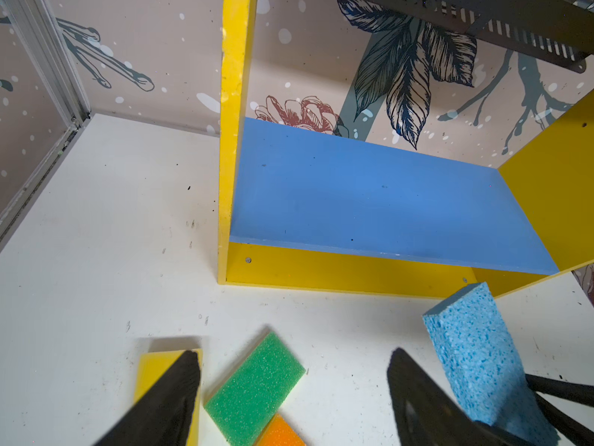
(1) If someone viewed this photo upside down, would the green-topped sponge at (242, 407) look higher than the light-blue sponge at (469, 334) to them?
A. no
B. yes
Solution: B
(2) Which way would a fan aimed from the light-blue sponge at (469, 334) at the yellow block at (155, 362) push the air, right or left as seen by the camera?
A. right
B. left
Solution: B
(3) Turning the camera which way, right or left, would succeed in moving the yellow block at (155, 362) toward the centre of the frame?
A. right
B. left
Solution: B
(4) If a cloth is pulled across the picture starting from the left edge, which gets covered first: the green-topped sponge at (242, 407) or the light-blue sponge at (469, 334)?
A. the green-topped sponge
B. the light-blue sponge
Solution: A
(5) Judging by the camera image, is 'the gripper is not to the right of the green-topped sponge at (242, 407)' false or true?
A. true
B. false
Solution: B
